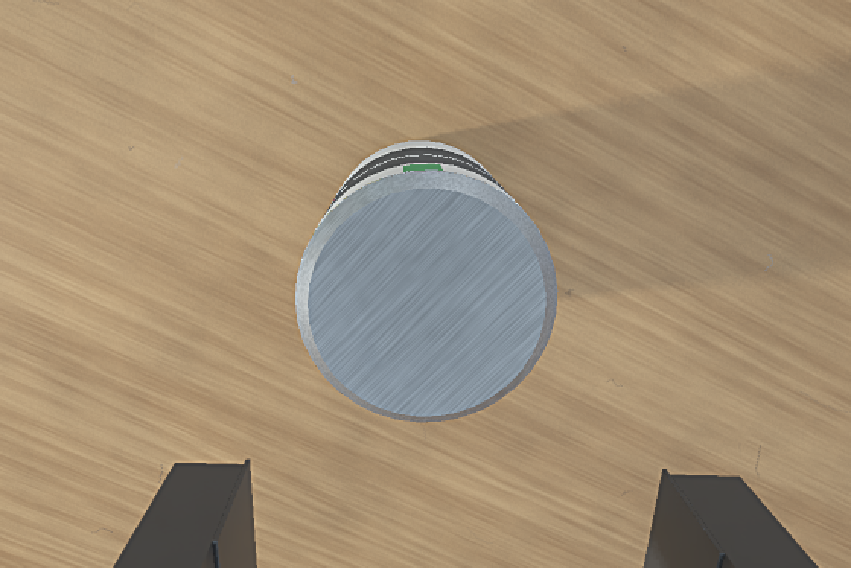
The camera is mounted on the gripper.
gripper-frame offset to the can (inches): left by 0.1; up by 0.6; forward by 3.6
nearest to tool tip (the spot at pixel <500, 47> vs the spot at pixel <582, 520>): spot at pixel <500, 47>
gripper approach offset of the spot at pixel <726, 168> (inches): 7.9
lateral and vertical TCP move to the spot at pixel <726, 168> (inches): right by 4.9; up by 1.3
